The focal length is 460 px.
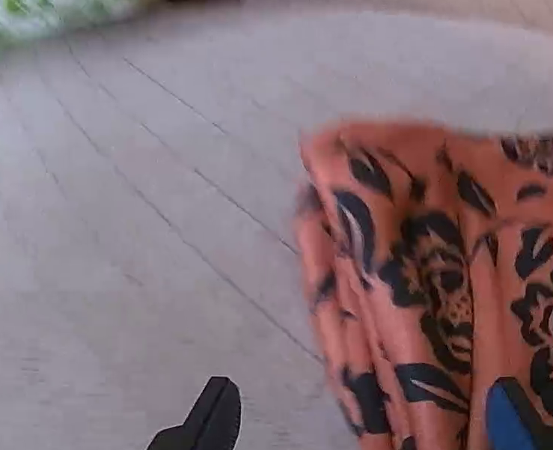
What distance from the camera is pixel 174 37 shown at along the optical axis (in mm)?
377

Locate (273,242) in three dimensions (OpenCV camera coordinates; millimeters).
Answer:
(-1, 8, 221)

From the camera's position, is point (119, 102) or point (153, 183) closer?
point (153, 183)

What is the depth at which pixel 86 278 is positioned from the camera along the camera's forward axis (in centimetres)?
20.9

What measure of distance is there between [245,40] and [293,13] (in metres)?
0.07

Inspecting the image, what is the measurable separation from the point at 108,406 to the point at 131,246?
0.08m

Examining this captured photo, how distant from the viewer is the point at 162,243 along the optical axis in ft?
0.73

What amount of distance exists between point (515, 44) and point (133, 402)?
448 mm

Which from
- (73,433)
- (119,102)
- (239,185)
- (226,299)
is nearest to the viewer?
(73,433)

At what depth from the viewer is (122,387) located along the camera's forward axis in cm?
17.2

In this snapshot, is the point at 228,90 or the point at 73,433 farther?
the point at 228,90

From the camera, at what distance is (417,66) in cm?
34.3

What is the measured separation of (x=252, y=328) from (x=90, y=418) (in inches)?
3.09

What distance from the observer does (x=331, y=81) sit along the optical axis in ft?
1.05

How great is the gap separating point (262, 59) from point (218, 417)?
30.5 cm

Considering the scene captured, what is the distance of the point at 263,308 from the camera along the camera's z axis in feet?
0.64

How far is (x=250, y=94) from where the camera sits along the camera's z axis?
309 mm

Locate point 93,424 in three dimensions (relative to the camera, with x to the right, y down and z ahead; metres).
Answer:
(-0.075, 0.076, 0.161)

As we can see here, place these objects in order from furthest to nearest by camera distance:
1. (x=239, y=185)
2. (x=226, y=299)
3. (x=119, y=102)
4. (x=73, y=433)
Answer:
(x=119, y=102) > (x=239, y=185) > (x=226, y=299) > (x=73, y=433)

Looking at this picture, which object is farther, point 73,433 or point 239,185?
point 239,185

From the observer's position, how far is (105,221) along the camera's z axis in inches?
9.21

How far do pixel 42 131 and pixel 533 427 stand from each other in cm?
32.4

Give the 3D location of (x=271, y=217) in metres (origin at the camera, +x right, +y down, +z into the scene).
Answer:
(-0.003, -0.004, 0.232)
